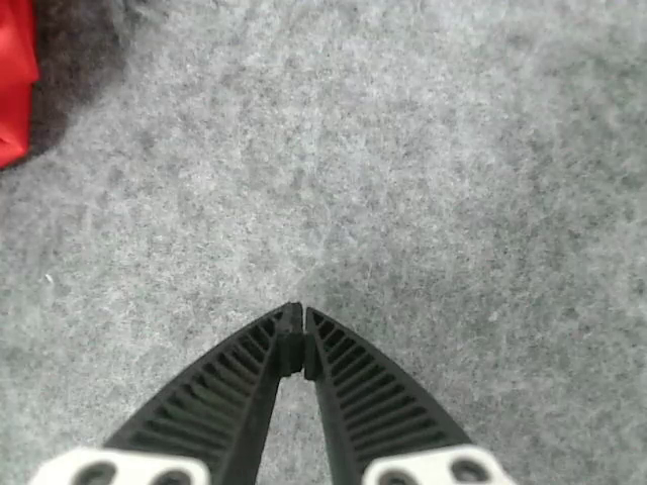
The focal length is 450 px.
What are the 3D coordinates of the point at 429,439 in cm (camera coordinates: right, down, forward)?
(1.7, 3.5, 8.1)

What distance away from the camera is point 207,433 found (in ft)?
0.27

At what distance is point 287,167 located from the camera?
14.2 cm

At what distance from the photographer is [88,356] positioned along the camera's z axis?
141 millimetres

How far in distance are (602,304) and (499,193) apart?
0.140ft

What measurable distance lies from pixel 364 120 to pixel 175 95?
0.06 m

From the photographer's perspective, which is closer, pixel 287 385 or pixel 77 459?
pixel 77 459

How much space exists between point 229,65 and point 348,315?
3.48 inches

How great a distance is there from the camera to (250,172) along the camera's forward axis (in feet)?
0.47

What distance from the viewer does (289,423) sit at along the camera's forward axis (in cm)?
13.5

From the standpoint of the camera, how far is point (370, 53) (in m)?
0.14

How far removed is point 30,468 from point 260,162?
0.389 ft

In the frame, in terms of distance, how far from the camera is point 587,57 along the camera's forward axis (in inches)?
5.43

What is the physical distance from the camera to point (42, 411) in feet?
0.46

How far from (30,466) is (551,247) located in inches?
6.75

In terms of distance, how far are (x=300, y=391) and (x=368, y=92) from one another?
0.09 meters

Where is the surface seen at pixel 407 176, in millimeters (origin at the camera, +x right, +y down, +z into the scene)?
(23, -20, 139)

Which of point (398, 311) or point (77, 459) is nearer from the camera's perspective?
point (77, 459)

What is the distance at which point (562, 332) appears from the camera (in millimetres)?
131

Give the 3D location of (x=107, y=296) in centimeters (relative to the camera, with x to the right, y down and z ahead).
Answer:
(-7.0, 1.7, 14.3)

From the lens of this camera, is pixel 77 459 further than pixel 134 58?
No
